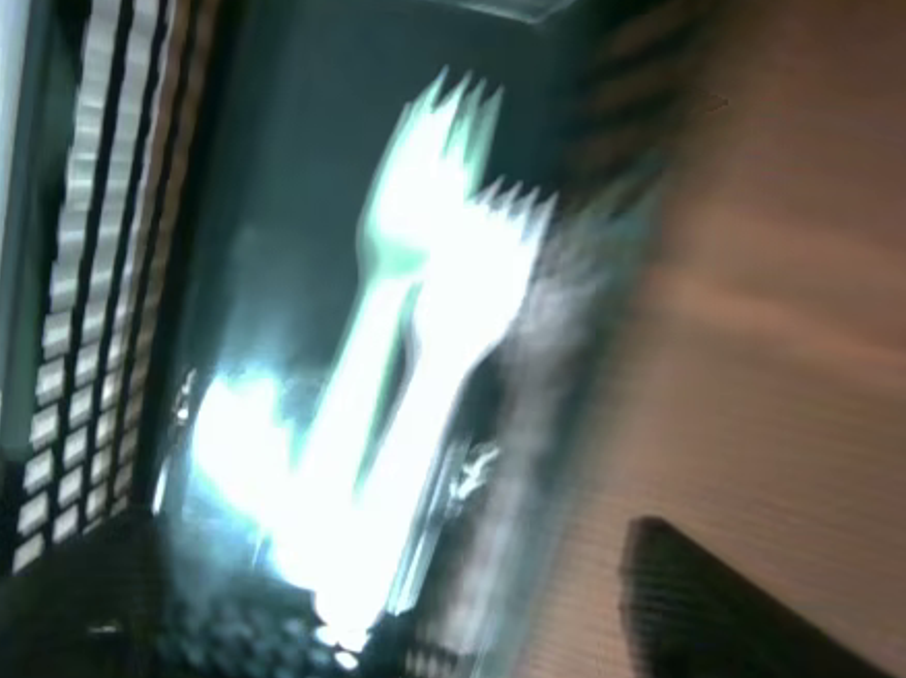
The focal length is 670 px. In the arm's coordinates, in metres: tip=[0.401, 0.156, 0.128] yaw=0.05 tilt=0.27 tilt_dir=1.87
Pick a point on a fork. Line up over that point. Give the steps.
Fork: pixel (476, 275)
Going straight down, the gripper lands at: (421, 350)
Gap right in the picture ≈ 0.018 m
Gap up in the picture ≈ 0.026 m
Picture right, in the arm's axes = (cos(yaw), sin(yaw)) = (cos(0.05), sin(0.05)) = (0.999, 0.050)
Picture up, in the arm's axes = (-sin(yaw), cos(yaw)) = (-0.050, 0.999)
Move = gap right × picture right + gap up × picture up = 0.018 × (0.999, 0.050) + 0.026 × (-0.050, 0.999) = (0.017, 0.027) m
Target = tip + move = (0.401, 0.156) + (0.017, 0.027) = (0.418, 0.183) m
Length of the move = √(0.017² + 0.027²) = 0.032 m
Lined up to begin with (within 0.02 m)? 0.032 ≥ 0.02, so no
